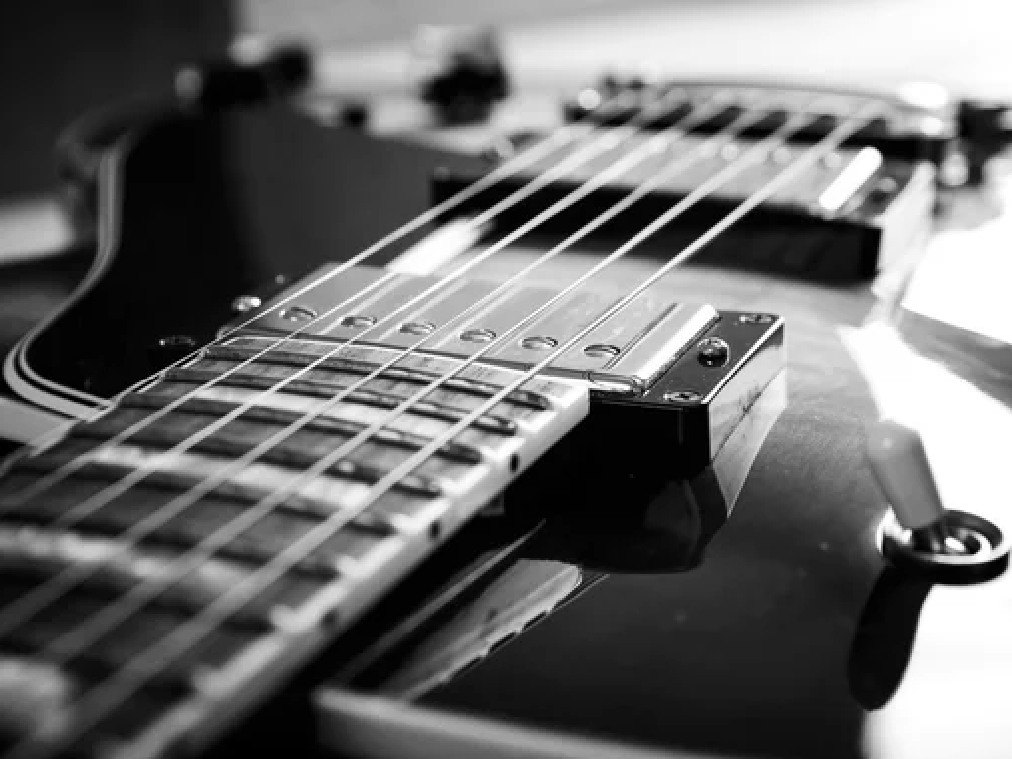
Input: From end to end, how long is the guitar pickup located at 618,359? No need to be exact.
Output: 8 cm.
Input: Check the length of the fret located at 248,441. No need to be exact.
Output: 5 cm.
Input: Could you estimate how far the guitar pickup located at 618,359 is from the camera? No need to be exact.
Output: 30 cm.
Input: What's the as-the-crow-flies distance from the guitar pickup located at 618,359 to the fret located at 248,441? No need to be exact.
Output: 6 cm.
